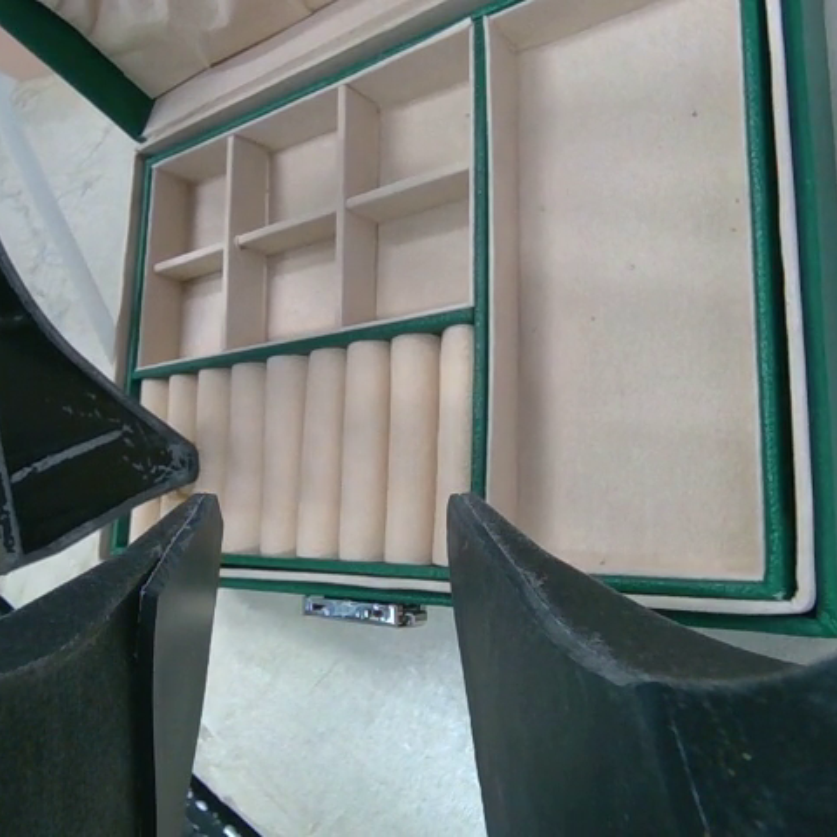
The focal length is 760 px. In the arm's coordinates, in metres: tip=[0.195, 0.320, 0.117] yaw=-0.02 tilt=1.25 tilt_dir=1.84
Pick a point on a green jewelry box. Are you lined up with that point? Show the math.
Green jewelry box: at (487, 231)
Going straight down, the gripper lands at: (501, 535)
Gap right in the picture: about 0.011 m
Gap up in the picture: about 0.075 m
Picture right, in the arm's axes = (cos(yaw), sin(yaw)) = (cos(-0.02), sin(-0.02)) = (1.000, -0.020)
Picture up, in the arm's axes = (-sin(yaw), cos(yaw)) = (0.020, 1.000)
Move = gap right * picture right + gap up * picture up = 0.011 * (1.000, -0.020) + 0.075 * (0.020, 1.000) = (0.012, 0.075) m
Target = tip + move = (0.195, 0.320) + (0.012, 0.075) = (0.207, 0.395) m
Distance to move = sqrt(0.012^2 + 0.075^2) = 0.076 m
Lined up (within 0.02 m)? 0.076 >= 0.02, so no
